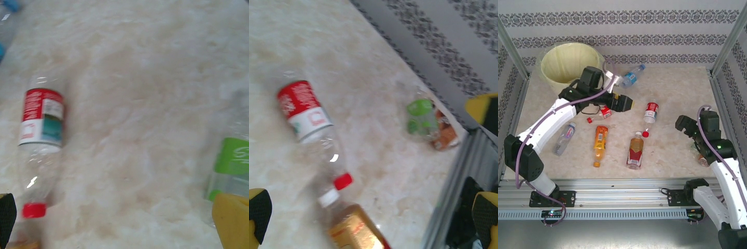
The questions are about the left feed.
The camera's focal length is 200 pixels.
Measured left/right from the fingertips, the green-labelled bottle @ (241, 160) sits 5.2 inches to the right.
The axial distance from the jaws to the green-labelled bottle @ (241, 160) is 4.0 inches.
